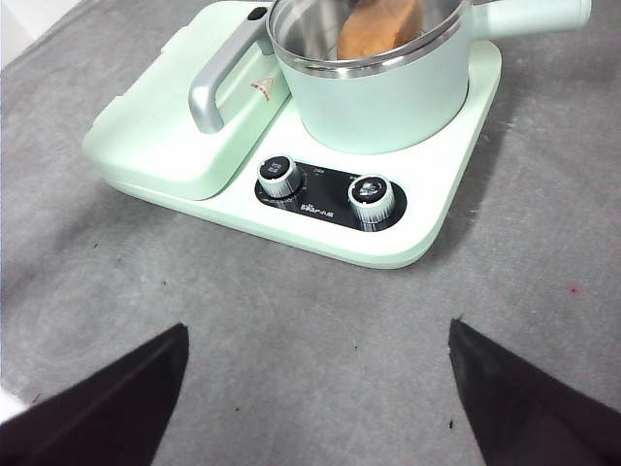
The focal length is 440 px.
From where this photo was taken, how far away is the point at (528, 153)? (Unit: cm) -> The depth is 39.6 centimeters.
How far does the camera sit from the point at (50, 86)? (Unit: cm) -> The point at (50, 86) sits about 68.6 centimeters away.
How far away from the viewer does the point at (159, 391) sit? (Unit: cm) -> Maybe 10.4 centimeters.
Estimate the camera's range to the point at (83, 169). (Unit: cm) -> 54.5 centimeters, roughly.
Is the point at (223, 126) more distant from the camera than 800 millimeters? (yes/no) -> no
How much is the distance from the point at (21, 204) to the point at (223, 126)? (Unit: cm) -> Roughly 32.3 centimeters.
